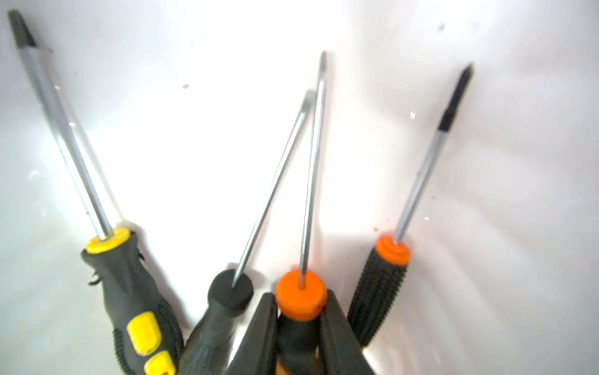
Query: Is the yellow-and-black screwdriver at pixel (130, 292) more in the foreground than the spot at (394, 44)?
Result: no
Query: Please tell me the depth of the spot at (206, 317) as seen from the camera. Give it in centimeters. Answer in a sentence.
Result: In camera coordinates, the spot at (206, 317) has a depth of 9cm.
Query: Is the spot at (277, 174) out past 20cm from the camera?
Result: no
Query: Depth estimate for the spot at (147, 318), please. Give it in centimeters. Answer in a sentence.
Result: The depth of the spot at (147, 318) is 9cm.
